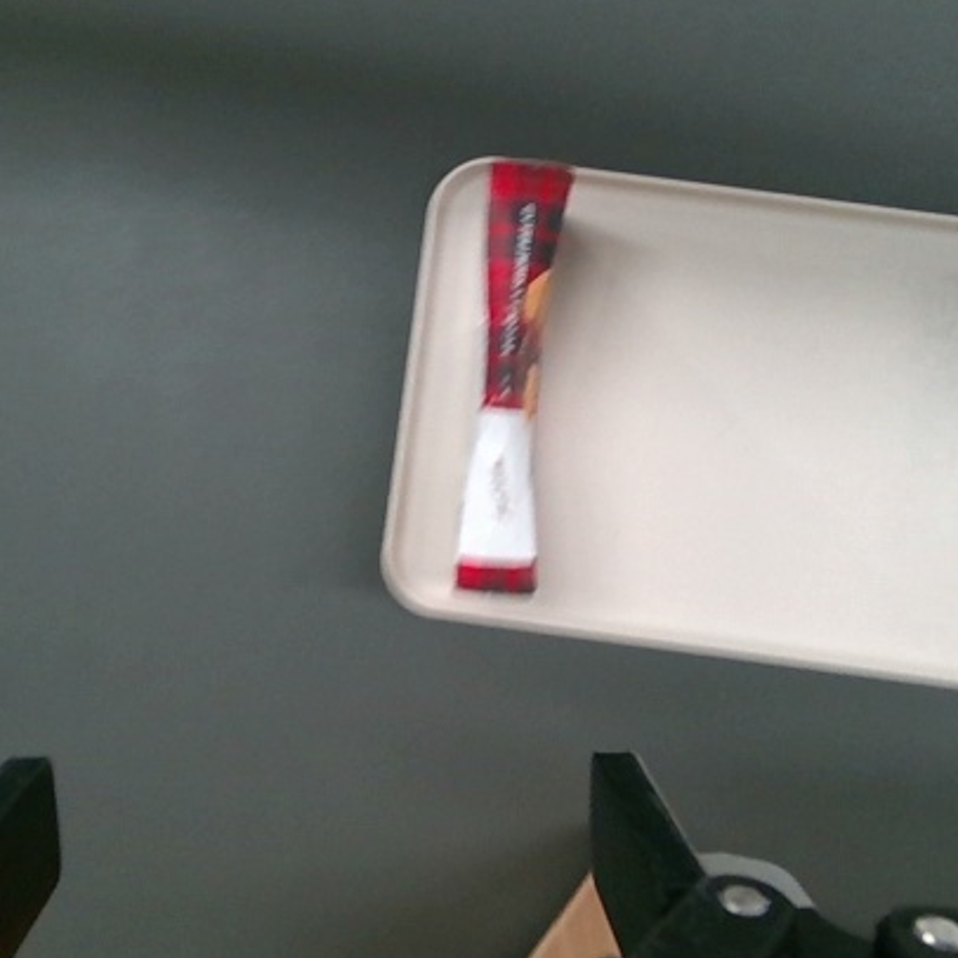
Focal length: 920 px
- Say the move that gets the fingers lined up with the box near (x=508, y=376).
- 2.9 inches right, then 2.0 inches up
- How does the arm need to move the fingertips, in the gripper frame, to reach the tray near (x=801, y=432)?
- 10.0 inches right, then 0.5 inches up, then 14.6 inches forward
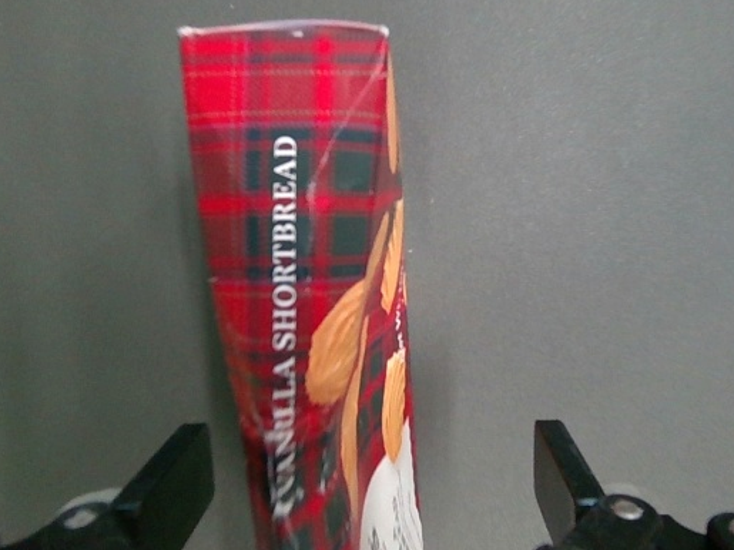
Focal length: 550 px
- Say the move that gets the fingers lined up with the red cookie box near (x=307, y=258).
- 0.3 inches left, then 2.3 inches up
